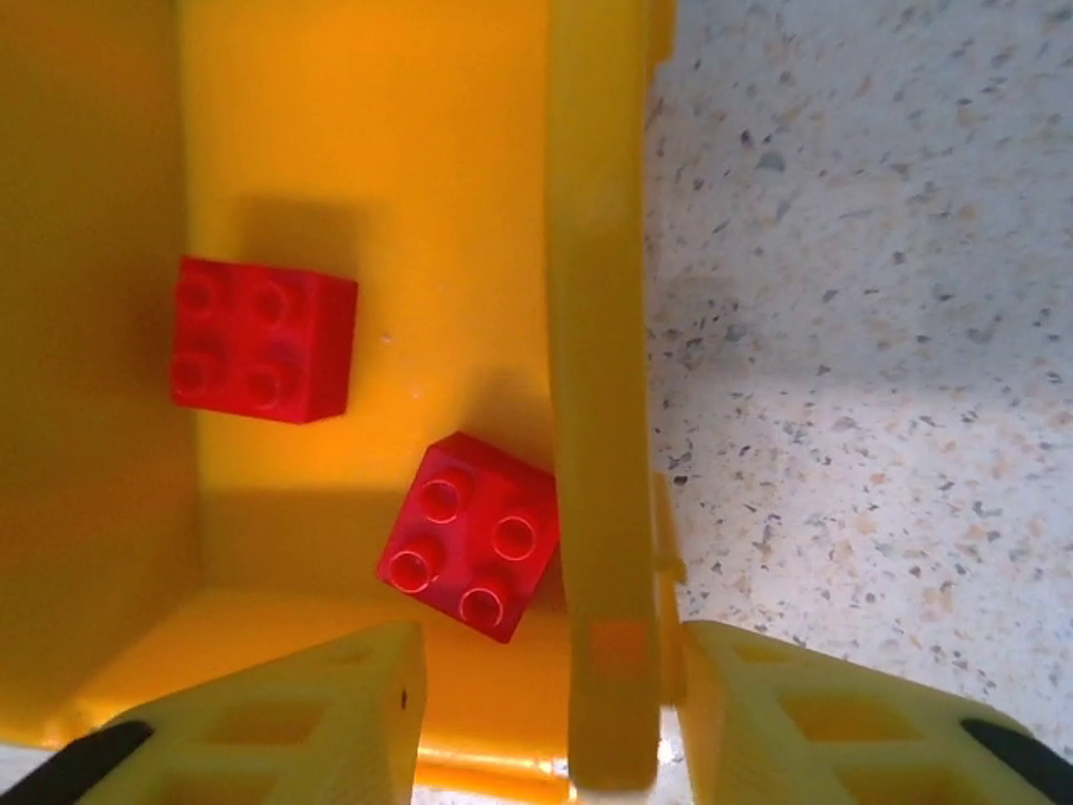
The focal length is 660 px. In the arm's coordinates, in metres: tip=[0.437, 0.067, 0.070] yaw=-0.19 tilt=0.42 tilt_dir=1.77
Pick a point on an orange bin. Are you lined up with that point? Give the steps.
Orange bin: pixel (597, 336)
Where the gripper would land: (589, 545)
Offset right in the picture ≈ 0.009 m
Offset up in the picture ≈ 0.043 m
Picture right, in the arm's axes = (cos(yaw), sin(yaw)) = (cos(-0.19), sin(-0.19)) = (0.982, -0.189)
Picture up, in the arm's axes = (-sin(yaw), cos(yaw)) = (0.189, 0.982)
Move = offset right × picture right + offset up × picture up = 0.009 × (0.982, -0.189) + 0.043 × (0.189, 0.982) = (0.017, 0.041) m
New position = tip + move = (0.437, 0.067) + (0.017, 0.041) = (0.454, 0.108) m
Length of the move = √(0.017² + 0.041²) = 0.044 m
Lined up (within 0.02 m)? 0.044 ≥ 0.02, so no
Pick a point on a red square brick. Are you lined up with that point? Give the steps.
Red square brick: pixel (468, 532)
Where the gripper would land: (589, 545)
Offset right in the picture ≈ -0.022 m
Offset up in the picture ≈ 0.008 m
Picture right, in the arm's axes = (cos(yaw), sin(yaw)) = (cos(-0.19), sin(-0.19)) = (0.982, -0.189)
Picture up, in the arm's axes = (-sin(yaw), cos(yaw)) = (0.189, 0.982)
Move = offset right × picture right + offset up × picture up = -0.022 × (0.982, -0.189) + 0.008 × (0.189, 0.982) = (-0.020, 0.012) m
New position = tip + move = (0.437, 0.067) + (-0.020, 0.012) = (0.417, 0.079) m
Length of the move = √((-0.020)² + 0.012²) = 0.023 m
Lined up (within 0.02 m)? 0.023 ≥ 0.02, so no
